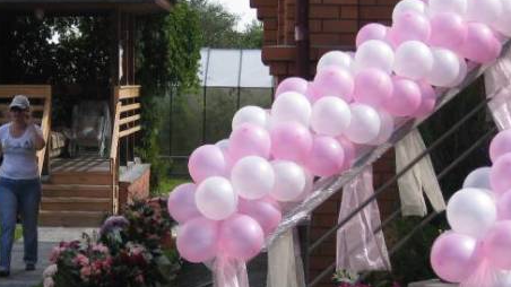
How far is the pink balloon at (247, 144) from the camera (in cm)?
684.8
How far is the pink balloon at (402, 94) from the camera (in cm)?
734.0
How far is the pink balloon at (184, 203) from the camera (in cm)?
679.3
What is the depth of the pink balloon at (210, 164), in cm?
680.5
